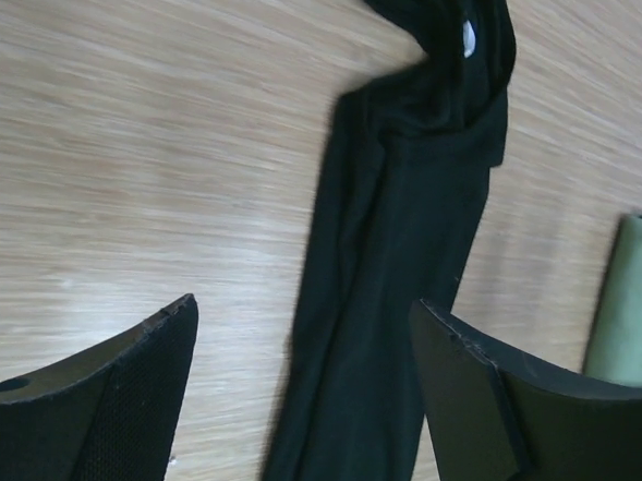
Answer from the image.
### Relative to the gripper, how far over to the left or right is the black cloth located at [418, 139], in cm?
From here, 7.4 cm to the right.

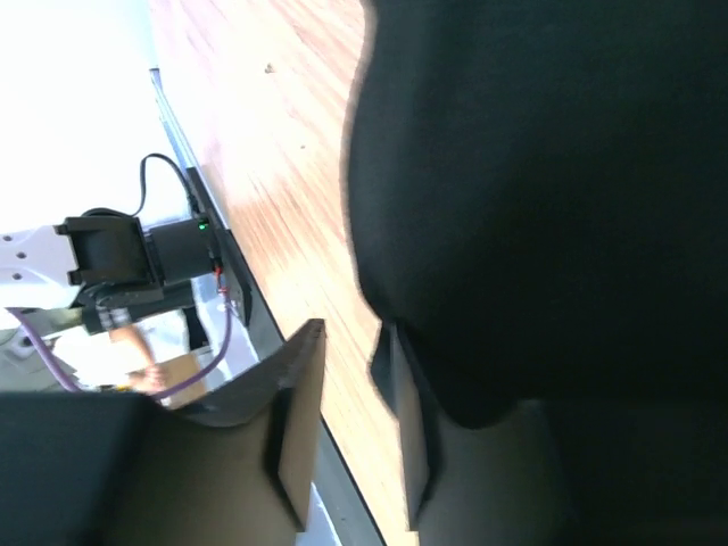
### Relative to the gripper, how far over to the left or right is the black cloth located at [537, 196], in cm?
From here, 3.7 cm to the right.

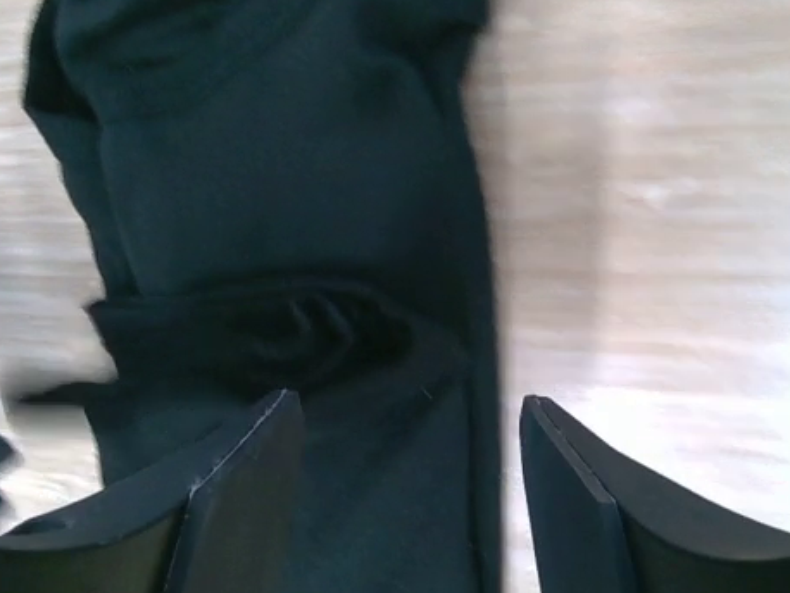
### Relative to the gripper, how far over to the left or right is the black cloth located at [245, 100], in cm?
From here, 5.0 cm to the left.

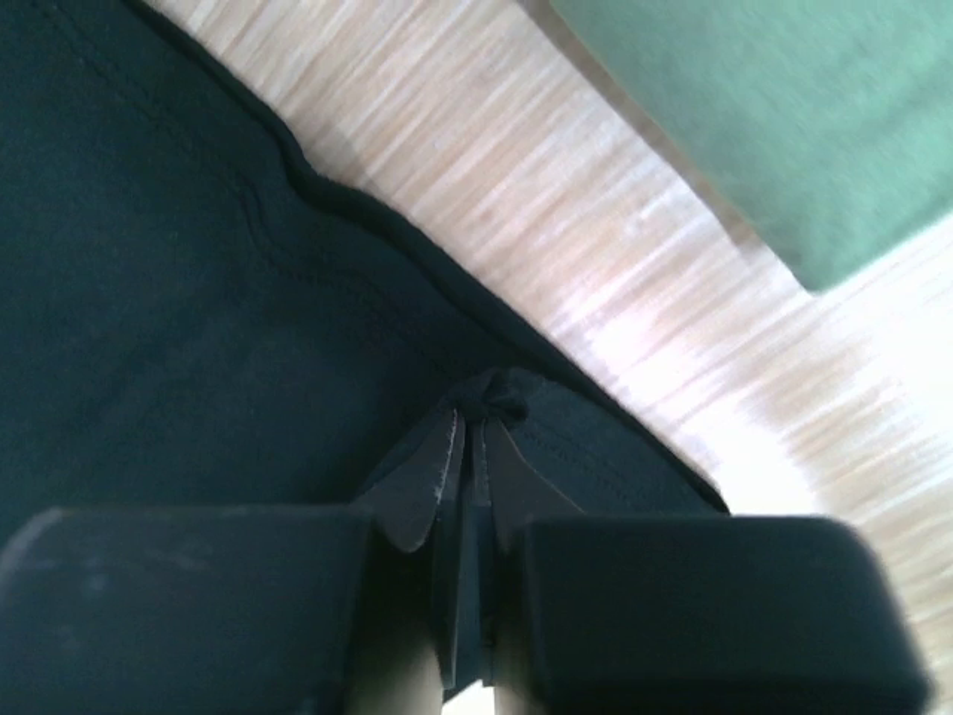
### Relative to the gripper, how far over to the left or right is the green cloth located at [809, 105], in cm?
From here, 6.7 cm to the right.

